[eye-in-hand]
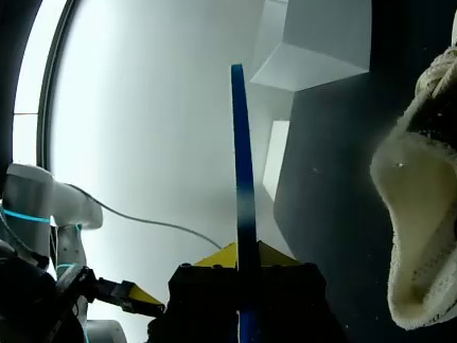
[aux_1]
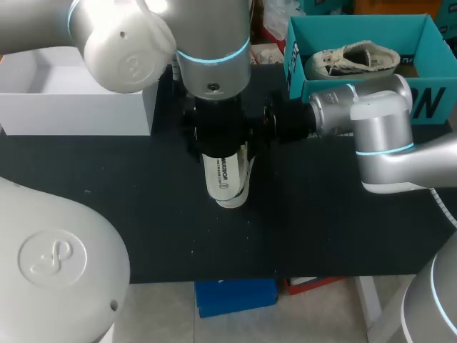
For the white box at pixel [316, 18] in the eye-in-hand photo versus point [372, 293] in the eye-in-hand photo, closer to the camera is point [372, 293] in the eye-in-hand photo.
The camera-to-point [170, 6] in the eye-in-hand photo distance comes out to 1.26 m.
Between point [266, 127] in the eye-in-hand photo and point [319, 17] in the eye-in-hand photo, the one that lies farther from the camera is point [266, 127] in the eye-in-hand photo.
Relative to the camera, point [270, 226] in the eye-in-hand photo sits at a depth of 1.66 m.
